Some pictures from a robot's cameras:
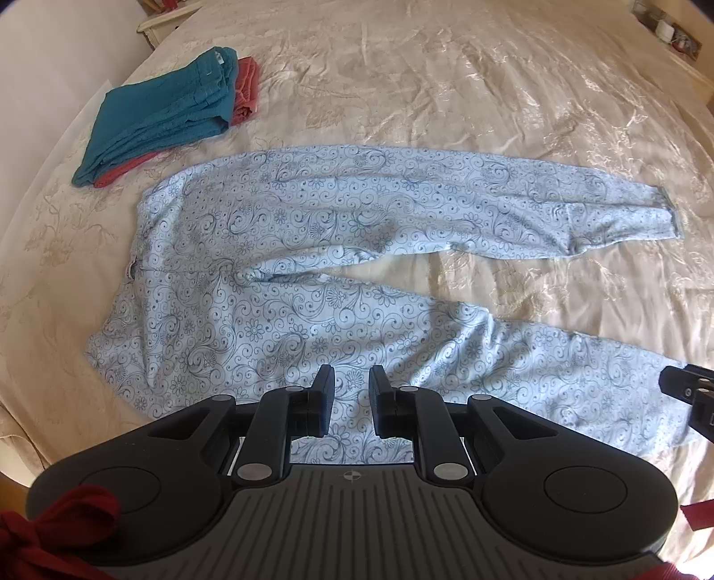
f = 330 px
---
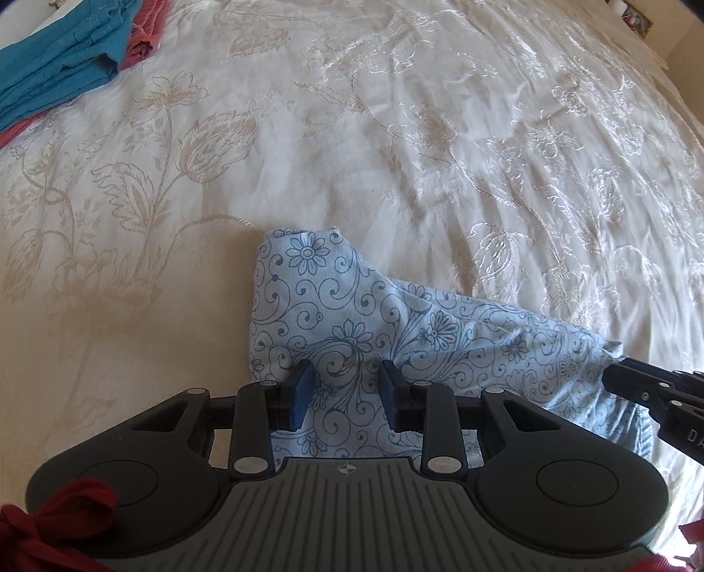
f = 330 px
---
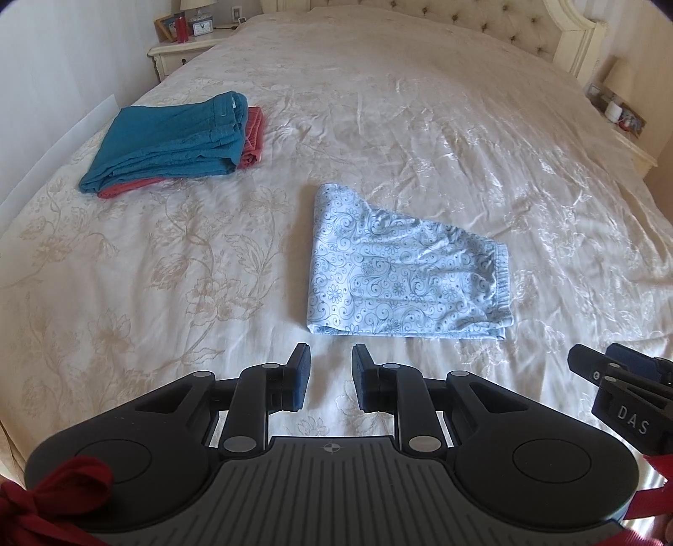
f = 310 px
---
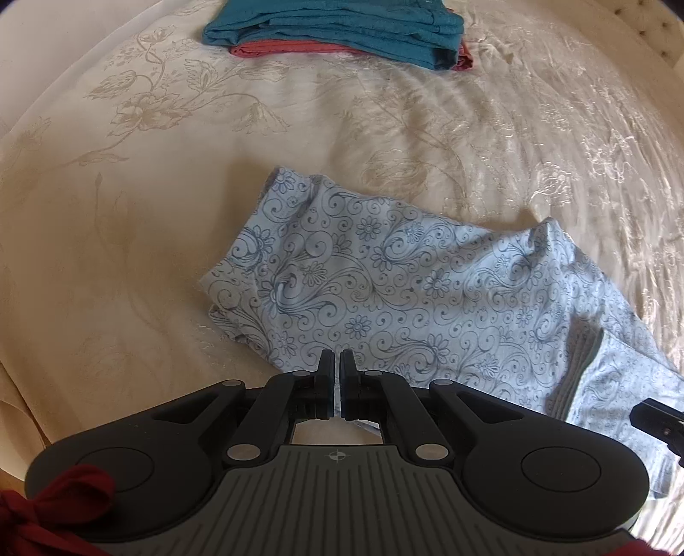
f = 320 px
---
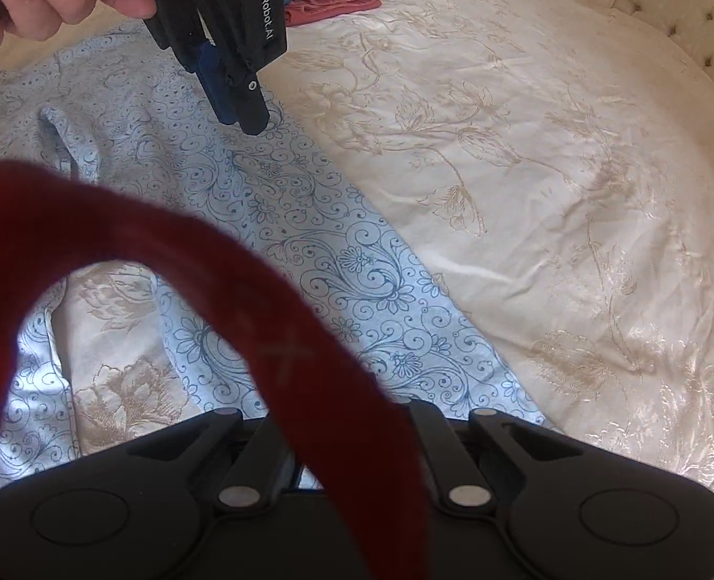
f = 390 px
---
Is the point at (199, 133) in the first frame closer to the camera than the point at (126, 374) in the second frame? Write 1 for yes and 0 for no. 0
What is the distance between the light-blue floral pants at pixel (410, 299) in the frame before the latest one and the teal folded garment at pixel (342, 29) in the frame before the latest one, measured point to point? about 0.315 metres
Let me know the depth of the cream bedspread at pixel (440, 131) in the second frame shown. about 0.209 metres
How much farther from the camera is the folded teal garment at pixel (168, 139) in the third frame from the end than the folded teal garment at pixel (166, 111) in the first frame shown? 0.072 metres
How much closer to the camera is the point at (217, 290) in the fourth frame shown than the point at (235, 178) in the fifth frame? 0.052 metres
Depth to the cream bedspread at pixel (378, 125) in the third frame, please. about 0.581 metres
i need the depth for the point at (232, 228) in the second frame about 0.173 metres
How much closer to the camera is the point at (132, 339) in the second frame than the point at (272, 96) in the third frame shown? 0.471 metres
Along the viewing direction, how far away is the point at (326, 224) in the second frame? about 0.184 metres
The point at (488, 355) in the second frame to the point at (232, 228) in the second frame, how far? about 0.151 metres
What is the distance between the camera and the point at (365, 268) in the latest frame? about 0.223 metres
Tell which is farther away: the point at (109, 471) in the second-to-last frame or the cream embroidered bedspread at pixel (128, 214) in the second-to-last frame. the cream embroidered bedspread at pixel (128, 214) in the second-to-last frame
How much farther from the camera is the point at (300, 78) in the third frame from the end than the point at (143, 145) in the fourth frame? 0.457 metres
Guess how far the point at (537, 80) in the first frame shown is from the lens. about 0.422 metres
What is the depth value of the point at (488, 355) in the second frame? about 0.146 metres
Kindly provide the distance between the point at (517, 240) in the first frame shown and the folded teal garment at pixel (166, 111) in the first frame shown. about 0.515 metres
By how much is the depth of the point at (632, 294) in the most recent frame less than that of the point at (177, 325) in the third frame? 0.081 metres
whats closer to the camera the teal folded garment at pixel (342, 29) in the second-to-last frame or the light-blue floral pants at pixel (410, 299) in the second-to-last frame the light-blue floral pants
